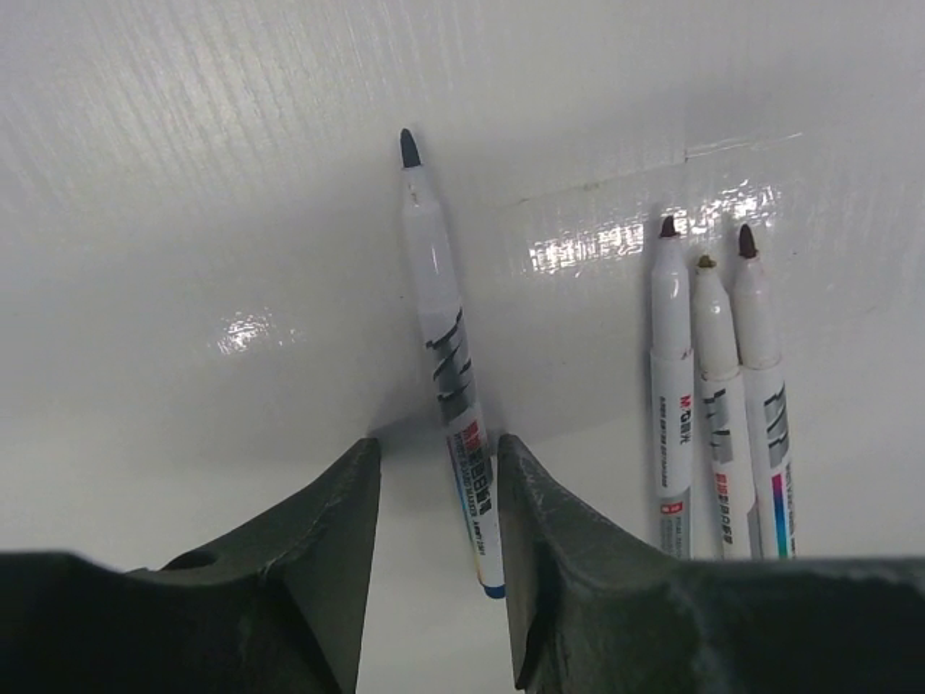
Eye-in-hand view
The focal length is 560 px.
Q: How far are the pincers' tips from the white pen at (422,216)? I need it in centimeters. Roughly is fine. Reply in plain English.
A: From the end effector fingertips to the white pen at (422,216) it is 6 cm.
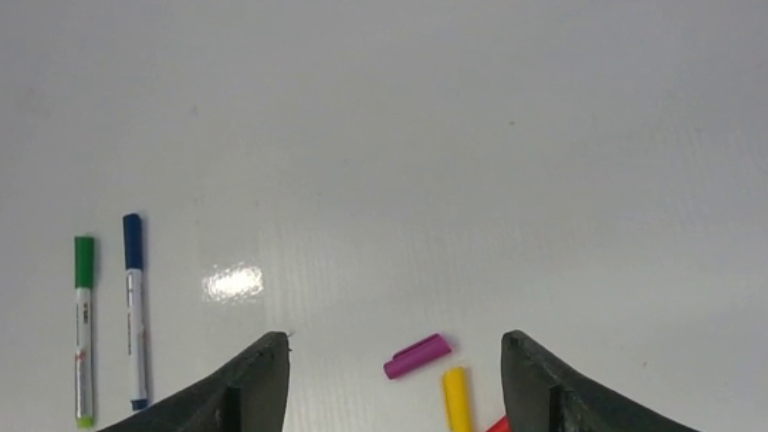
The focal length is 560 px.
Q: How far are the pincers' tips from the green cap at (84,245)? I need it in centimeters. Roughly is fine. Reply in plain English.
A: From the end effector fingertips to the green cap at (84,245) it is 35 cm.
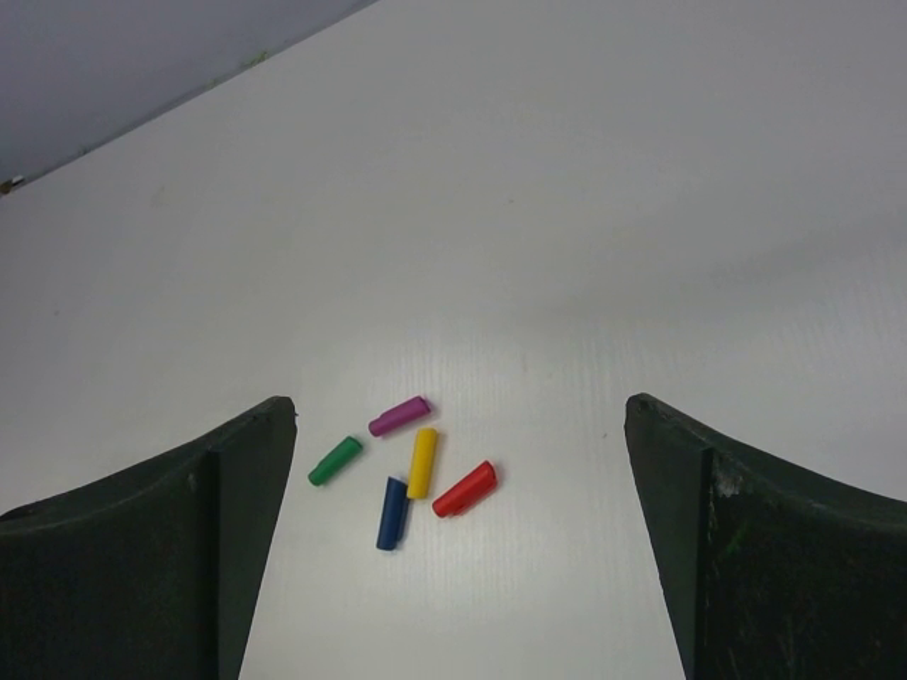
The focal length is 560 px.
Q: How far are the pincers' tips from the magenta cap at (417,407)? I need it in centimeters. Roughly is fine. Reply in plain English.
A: From the end effector fingertips to the magenta cap at (417,407) it is 19 cm.
